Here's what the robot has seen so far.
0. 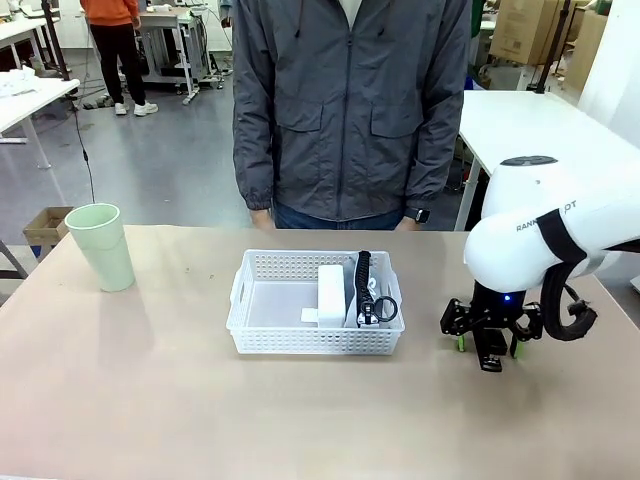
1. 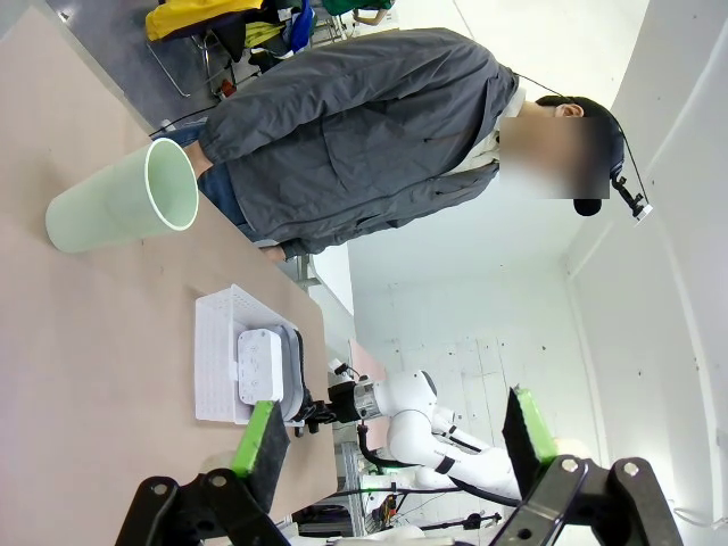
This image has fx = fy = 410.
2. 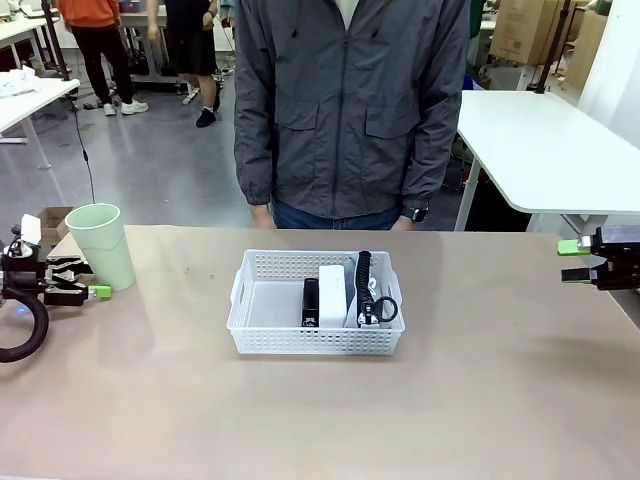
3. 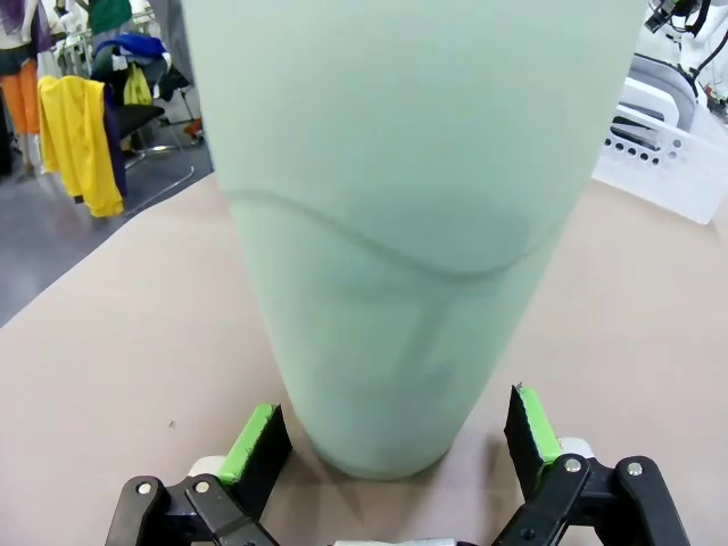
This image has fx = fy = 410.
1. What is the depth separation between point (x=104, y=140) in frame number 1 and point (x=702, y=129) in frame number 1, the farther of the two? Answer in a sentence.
Point (x=702, y=129) in frame number 1 is 112.6 centimeters farther back.
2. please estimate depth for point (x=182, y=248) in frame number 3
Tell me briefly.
23.0 centimeters, roughly.
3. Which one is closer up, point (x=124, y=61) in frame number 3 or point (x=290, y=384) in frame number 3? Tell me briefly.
Point (x=290, y=384) in frame number 3, it seems.
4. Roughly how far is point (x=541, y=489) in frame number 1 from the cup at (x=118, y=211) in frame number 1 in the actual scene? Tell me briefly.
Straight line: 36.4 centimeters.
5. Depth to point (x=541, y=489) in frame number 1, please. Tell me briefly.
Roughly 8.4 centimeters from the viewpoint.
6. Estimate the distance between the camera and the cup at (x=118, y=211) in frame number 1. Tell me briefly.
About 30.7 centimeters from the camera.
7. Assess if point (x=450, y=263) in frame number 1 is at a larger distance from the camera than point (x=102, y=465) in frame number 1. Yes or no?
yes
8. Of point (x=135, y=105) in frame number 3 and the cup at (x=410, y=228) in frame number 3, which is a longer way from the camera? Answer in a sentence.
The more distant is point (x=135, y=105) in frame number 3.
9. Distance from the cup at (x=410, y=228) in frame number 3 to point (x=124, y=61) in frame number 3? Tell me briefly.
~255.9 centimeters
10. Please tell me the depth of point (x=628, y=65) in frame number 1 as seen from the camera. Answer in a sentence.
It's roughly 211.6 centimeters from the lens.
